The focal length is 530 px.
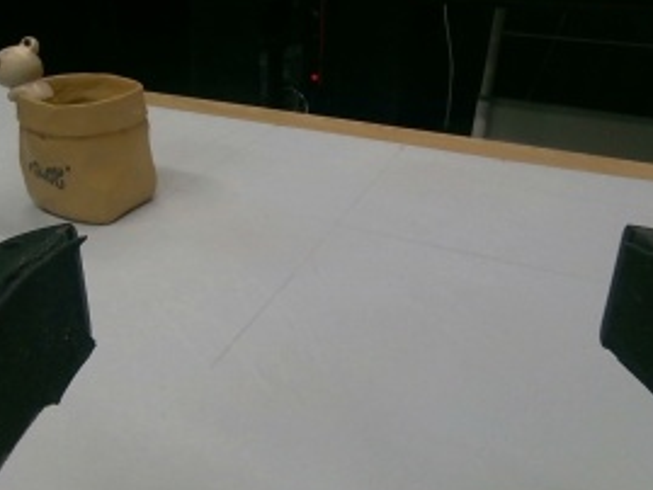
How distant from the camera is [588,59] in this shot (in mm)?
1554

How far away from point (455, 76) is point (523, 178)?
1371mm

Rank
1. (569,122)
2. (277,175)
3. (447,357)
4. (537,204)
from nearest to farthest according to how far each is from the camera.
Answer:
1. (447,357)
2. (537,204)
3. (277,175)
4. (569,122)

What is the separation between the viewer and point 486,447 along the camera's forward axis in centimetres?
19.0

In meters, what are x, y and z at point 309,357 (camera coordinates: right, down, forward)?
(-0.008, 0.048, 0.227)

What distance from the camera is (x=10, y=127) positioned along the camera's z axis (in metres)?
0.480

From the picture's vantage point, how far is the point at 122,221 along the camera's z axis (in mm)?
328

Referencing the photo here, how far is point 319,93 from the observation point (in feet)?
6.770

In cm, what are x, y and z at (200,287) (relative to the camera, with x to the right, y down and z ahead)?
(-6.5, 2.2, 26.9)

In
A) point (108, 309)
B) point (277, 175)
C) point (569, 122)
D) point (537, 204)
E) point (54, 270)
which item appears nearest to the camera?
point (54, 270)

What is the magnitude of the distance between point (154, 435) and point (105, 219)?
0.563 ft

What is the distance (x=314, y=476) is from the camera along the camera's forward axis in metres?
0.178

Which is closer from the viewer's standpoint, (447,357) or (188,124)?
(447,357)

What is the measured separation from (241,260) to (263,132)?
220 mm

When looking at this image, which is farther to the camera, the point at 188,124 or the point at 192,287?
the point at 188,124

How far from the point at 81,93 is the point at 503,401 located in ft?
1.005

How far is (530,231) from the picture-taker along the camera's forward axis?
323 mm

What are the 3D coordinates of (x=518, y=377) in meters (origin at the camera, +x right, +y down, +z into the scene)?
(0.077, 0.054, 0.219)

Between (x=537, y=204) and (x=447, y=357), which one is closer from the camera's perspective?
(x=447, y=357)

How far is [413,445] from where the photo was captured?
190 mm

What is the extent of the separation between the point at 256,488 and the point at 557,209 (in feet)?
0.874

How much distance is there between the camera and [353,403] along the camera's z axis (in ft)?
0.675

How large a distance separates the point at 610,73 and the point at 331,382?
1658 mm
